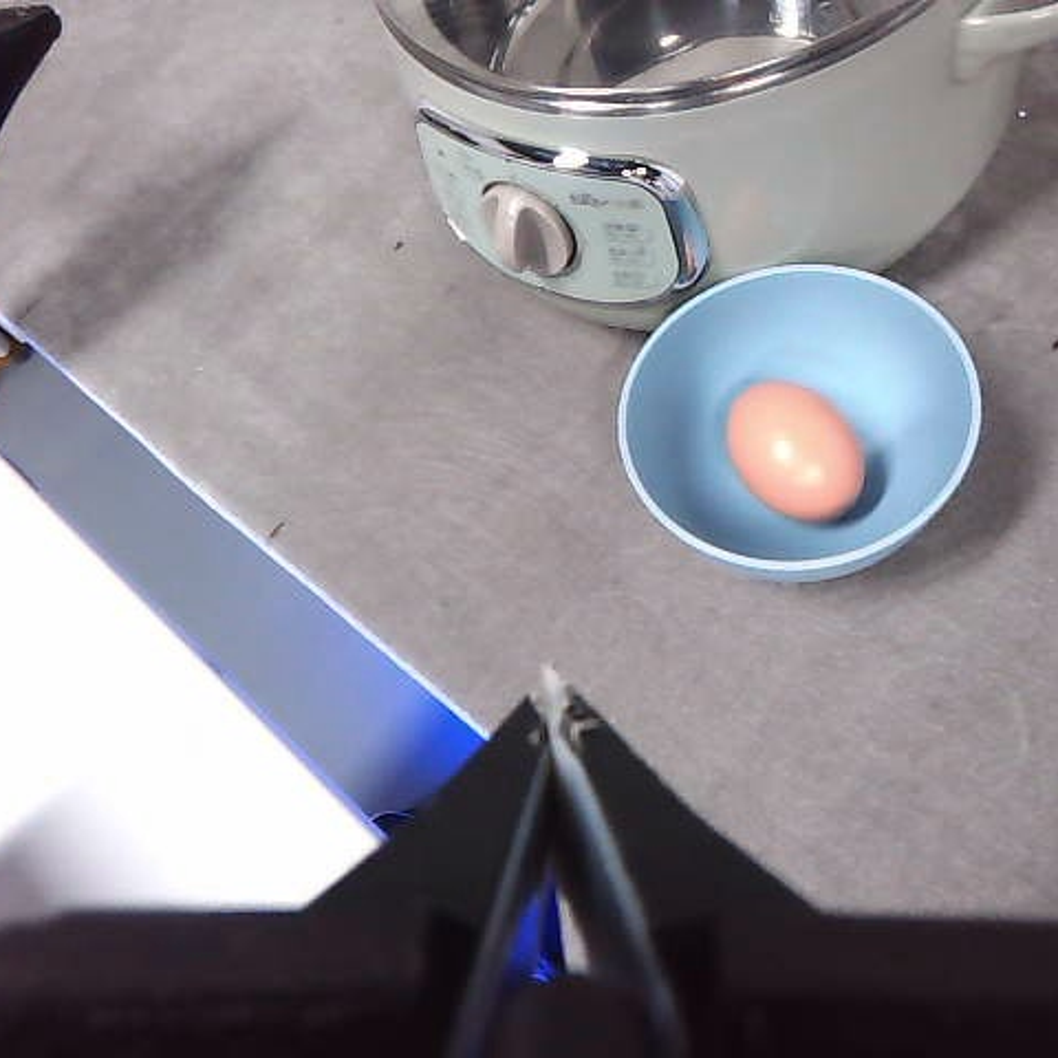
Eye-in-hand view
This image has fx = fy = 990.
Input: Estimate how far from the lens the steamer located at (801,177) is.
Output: Roughly 0.330 meters from the viewpoint.
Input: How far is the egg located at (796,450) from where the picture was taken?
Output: Close to 0.350 meters.
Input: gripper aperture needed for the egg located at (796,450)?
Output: About 0.041 meters.
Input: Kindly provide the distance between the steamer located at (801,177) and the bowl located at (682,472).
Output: 0.110 meters
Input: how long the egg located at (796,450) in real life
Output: Roughly 0.058 meters.
